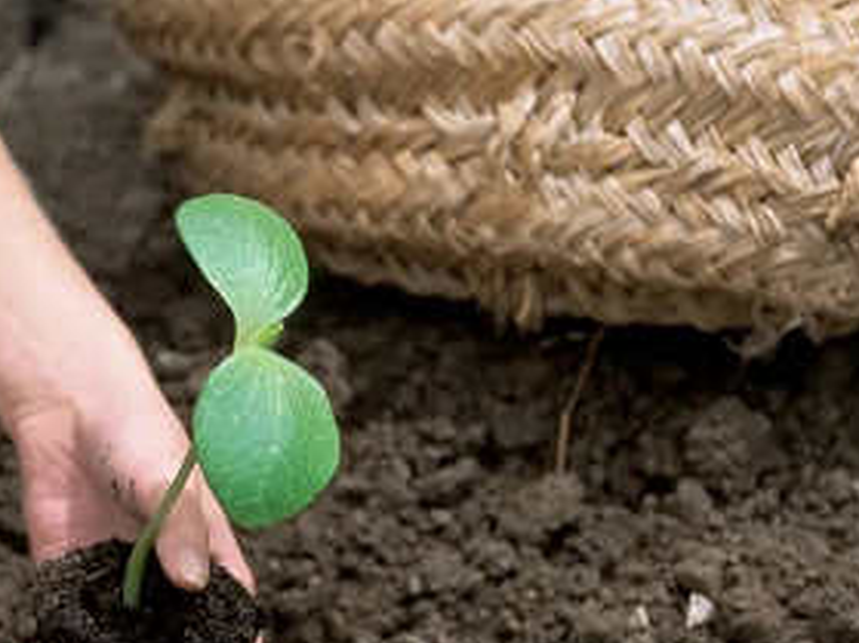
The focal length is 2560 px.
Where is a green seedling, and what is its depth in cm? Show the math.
Location: (254, 383)
Opposite edges: (244, 527), (257, 204)
Apparent size = √((257 − 244)² + (527 − 204)²) = 323 px
Real size ≈ 12.5 cm
Distance from the camera = focal length × real size / apparent size = 2560 × 12.5 / 323 = 99.1 cm
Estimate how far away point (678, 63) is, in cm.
131.2
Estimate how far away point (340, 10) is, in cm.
138.6
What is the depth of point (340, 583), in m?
1.371
